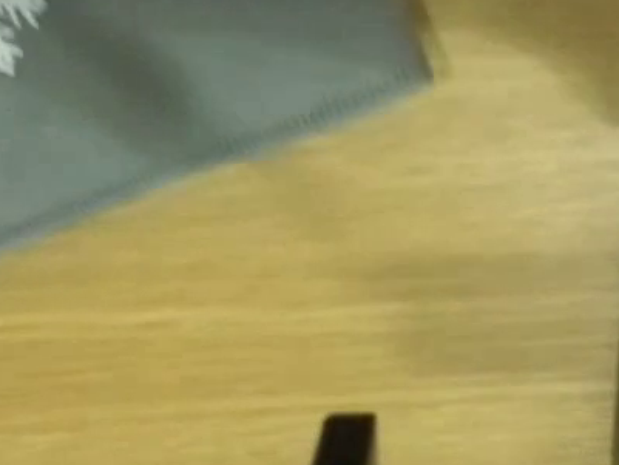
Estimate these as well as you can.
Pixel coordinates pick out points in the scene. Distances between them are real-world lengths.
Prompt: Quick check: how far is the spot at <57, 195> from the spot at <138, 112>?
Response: 2.7 cm

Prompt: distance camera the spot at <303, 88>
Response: 22.0 cm

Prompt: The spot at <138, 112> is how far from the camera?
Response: 23.1 cm

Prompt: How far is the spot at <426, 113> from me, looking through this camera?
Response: 23.8 cm

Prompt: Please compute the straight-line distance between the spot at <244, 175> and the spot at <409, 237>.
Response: 3.8 cm

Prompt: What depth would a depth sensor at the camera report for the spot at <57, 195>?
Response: 24.3 cm

